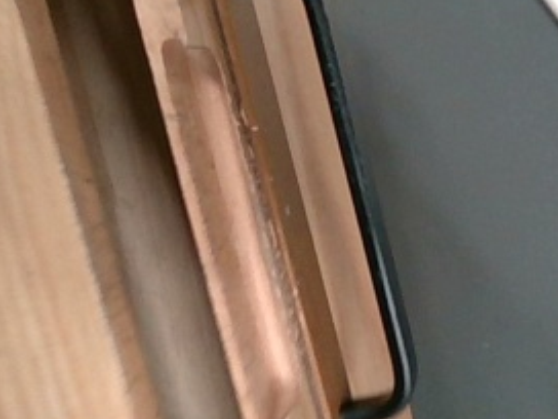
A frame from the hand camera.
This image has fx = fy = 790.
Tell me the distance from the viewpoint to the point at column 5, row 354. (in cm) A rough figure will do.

Roughly 29 centimeters

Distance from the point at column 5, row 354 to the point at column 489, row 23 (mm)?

Roughly 367 millimeters

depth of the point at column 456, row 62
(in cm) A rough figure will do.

Roughly 52 centimeters

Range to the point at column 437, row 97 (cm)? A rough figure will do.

Roughly 53 centimeters

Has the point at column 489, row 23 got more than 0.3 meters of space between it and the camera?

Yep

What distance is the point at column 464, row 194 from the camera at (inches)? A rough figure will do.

Roughly 21 inches

